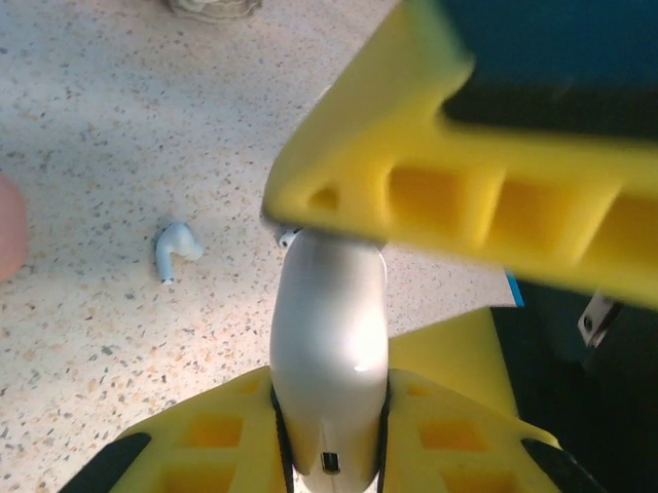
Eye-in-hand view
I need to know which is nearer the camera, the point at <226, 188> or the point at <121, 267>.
point at <121, 267>
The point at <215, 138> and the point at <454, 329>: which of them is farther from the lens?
point at <215, 138>
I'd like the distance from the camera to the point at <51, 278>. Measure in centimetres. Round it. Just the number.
17
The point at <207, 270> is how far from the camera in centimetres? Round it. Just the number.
22
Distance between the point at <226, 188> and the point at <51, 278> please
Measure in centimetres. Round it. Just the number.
11
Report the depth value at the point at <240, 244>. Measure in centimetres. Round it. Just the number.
25
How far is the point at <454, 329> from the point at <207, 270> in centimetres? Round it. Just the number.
14
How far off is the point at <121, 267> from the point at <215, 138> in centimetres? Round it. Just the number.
11
